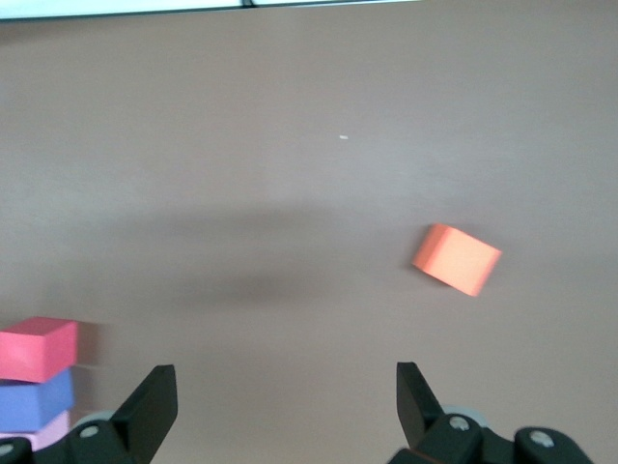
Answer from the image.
[request] What is the forward (approach-axis) distance from the jaw tips to the orange cube, in centimetres? Roughly is fine.
[reply] 26 centimetres
[request] Please report the left/right offset of the orange cube from the gripper. (in centimetres) Roughly is fine.
[reply] Right by 17 centimetres
